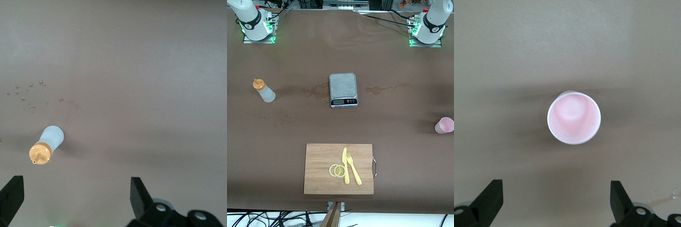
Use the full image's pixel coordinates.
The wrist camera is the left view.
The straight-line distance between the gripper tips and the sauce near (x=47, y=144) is 31.7 cm.
